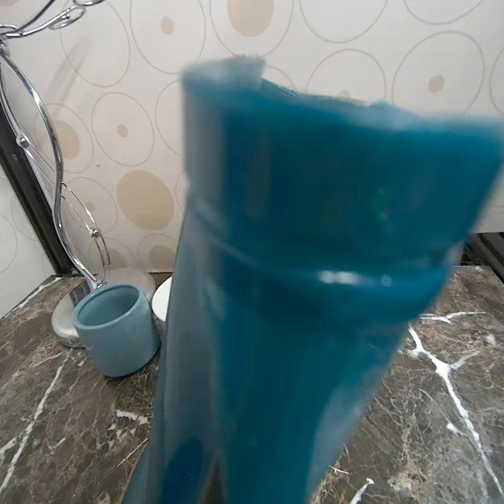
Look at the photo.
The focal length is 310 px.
Prompt: For someone being photographed and looking back at this camera, is the grey-blue cup on their left or right?
Response: Right.

Prompt: To set a cup down as far from the grey-blue cup as possible, which side of the image should it go on, left or right?
Response: Right.

